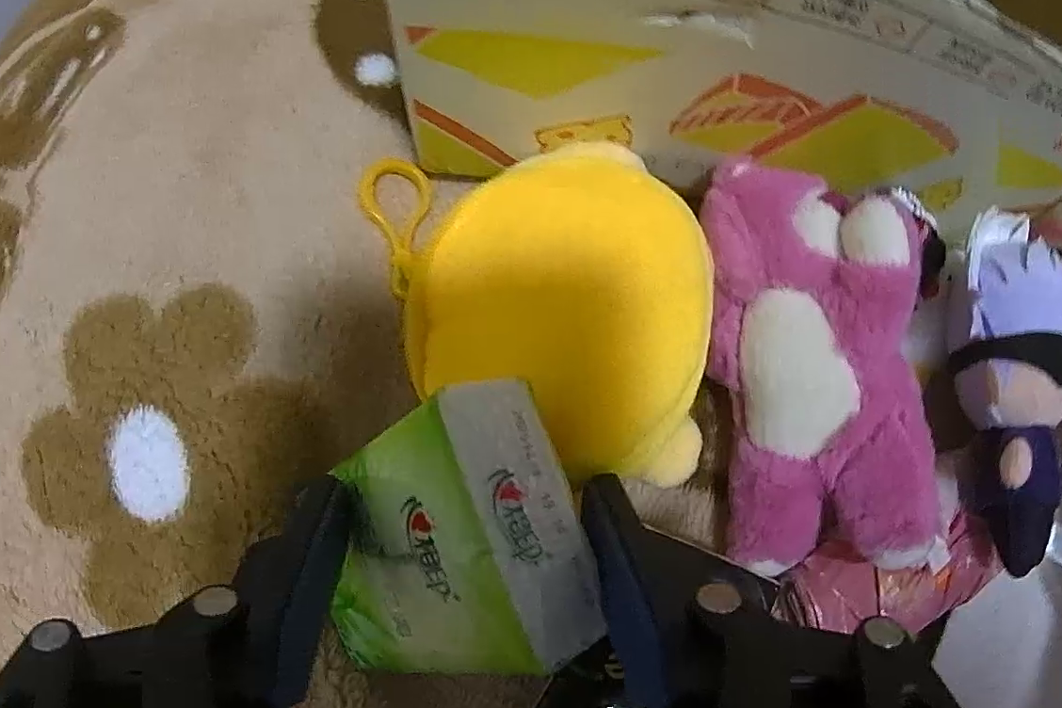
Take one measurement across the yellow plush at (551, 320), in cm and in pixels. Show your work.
Real size ≈ 7.6 cm
Edge pixels: (404, 333), (711, 306)
Size in the image = √((711 − 404)² + (333 − 306)²) = 308 px
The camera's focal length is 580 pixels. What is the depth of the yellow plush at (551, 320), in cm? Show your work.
Distance = focal length × real size / size in the image = 580 × 7.6 / 308 = 14.3 cm
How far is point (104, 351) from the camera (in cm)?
17.0
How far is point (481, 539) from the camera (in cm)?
9.3
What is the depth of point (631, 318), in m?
0.12
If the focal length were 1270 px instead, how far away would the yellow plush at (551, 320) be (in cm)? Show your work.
Distance = focal length × real size / size in the image = 1270 × 7.6 / 308 = 31.3 cm
